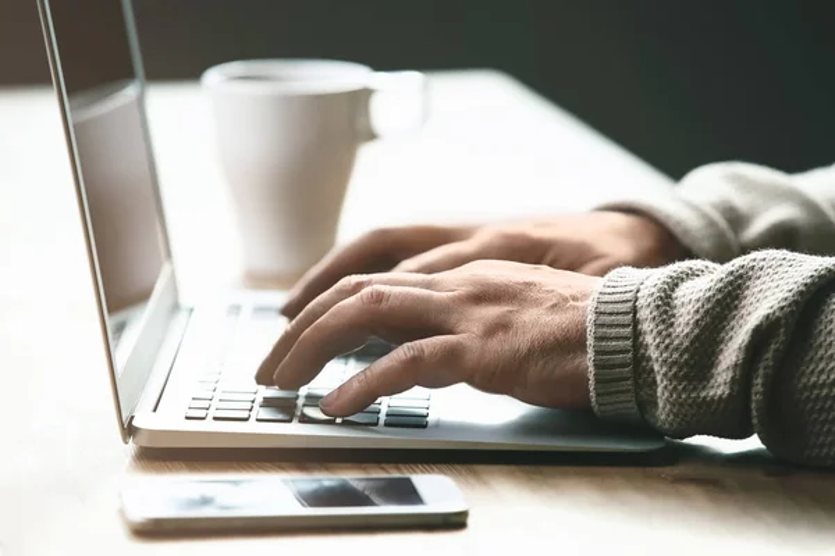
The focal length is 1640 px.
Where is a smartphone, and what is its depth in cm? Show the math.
Location: (290, 502)
Edge pixels: (123, 505), (462, 502)
Apparent span = √((462 − 123)² + (505 − 502)²) = 339 px
True span ≈ 12.9 cm
Depth = focal length × true span ÷ apparent span = 1640 × 12.9 ÷ 339 = 62.4 cm
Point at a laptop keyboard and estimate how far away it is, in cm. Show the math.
Location: (305, 399)
Edge pixels: (188, 402), (430, 396)
Apparent span = √((430 − 188)² + (402 − 396)²) = 242 px
True span ≈ 10.3 cm
Depth = focal length × true span ÷ apparent span = 1640 × 10.3 ÷ 242 = 69.8 cm
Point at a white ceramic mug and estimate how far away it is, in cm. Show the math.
Location: (294, 152)
Edge pixels: (255, 282), (319, 60)
Apparent span = √((319 − 255)² + (282 − 60)²) = 231 px
True span ≈ 12.6 cm
Depth = focal length × true span ÷ apparent span = 1640 × 12.6 ÷ 231 = 89.5 cm
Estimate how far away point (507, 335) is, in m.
0.695
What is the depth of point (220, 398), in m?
0.697
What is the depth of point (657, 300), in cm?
67.2
